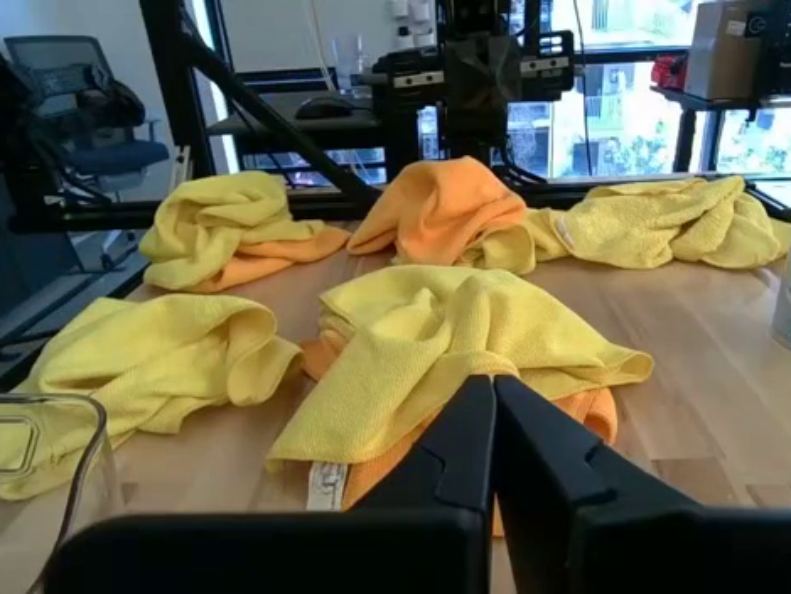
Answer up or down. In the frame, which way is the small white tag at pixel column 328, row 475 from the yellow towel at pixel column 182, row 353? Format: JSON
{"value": "down"}
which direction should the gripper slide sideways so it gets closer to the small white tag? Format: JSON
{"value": "left"}
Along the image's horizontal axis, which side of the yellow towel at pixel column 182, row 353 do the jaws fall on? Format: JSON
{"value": "right"}
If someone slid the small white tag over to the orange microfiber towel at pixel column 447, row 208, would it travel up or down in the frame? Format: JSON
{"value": "up"}
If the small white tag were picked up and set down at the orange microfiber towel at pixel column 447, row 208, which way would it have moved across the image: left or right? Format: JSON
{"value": "right"}
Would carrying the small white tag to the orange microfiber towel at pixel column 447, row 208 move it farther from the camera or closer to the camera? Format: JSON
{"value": "farther"}
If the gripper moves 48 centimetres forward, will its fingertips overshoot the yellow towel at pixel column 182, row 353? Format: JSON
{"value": true}
